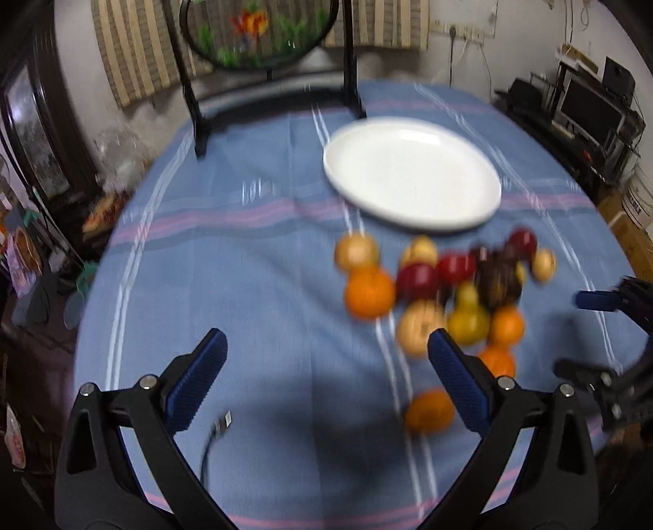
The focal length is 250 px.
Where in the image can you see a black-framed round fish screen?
(261,36)

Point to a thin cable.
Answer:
(214, 432)

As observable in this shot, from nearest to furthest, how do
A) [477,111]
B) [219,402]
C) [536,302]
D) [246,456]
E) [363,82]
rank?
[246,456] → [219,402] → [536,302] → [477,111] → [363,82]

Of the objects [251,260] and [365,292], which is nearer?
[365,292]

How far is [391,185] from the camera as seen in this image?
12.51 inches

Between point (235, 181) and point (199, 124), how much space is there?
0.708ft

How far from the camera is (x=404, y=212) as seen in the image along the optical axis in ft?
0.944

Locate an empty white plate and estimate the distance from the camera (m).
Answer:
[412,171], 0.334 m

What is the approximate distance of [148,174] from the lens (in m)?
0.396

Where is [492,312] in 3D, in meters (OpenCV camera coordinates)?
(0.151, 0.050, 0.188)

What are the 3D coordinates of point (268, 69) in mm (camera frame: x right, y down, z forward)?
(-114, -372, 382)

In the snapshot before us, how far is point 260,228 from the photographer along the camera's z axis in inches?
11.49

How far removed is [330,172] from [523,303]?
0.908 ft

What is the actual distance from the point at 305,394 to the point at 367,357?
61mm

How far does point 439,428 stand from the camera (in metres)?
0.140

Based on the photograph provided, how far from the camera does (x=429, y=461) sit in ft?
0.447

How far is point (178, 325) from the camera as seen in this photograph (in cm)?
22.3

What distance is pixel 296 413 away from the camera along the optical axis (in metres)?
0.173

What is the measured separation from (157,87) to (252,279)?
1.123m

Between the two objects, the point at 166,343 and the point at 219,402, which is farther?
the point at 166,343
